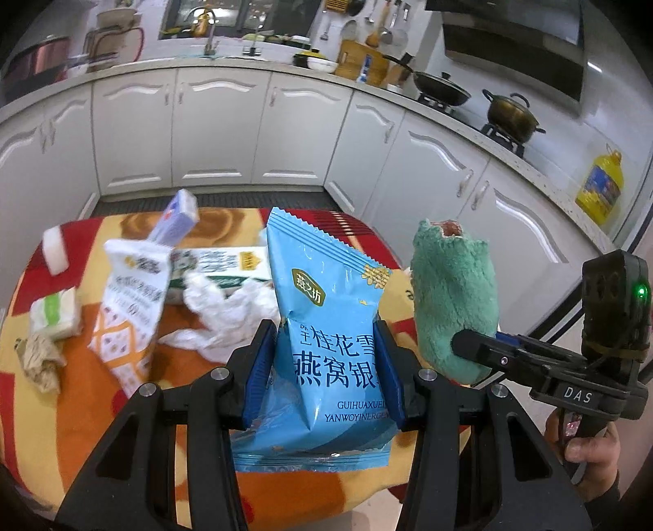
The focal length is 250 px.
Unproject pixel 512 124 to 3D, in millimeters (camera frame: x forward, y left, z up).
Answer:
(635, -723, 545)

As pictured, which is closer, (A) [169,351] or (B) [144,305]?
(B) [144,305]

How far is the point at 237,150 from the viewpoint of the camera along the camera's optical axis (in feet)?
3.792

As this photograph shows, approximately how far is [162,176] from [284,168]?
691 mm

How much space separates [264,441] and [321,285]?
0.225ft

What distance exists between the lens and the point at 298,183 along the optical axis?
1.454m

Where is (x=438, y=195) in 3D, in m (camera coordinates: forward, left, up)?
(0.805, -0.409, 0.255)

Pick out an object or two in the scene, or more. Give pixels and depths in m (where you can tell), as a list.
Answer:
- blue snack packet (327, 327): 0.099 m
- carton (216, 266): 0.225 m
- white block (55, 249)
- white-and-orange packet (131, 311): 0.162 m
- table (74, 429)
- tissue pack (55, 315)

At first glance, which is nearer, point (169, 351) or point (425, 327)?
point (425, 327)

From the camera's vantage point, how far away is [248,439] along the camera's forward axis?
3.07 inches

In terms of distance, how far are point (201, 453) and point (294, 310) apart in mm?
63

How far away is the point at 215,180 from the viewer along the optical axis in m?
1.227

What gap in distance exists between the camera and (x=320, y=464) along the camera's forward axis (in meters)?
0.087

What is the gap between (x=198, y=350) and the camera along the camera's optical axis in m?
0.192

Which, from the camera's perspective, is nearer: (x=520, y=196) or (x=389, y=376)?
(x=389, y=376)

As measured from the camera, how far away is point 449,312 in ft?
0.443

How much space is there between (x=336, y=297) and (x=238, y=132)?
1.272m

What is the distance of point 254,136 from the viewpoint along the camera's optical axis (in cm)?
113.8
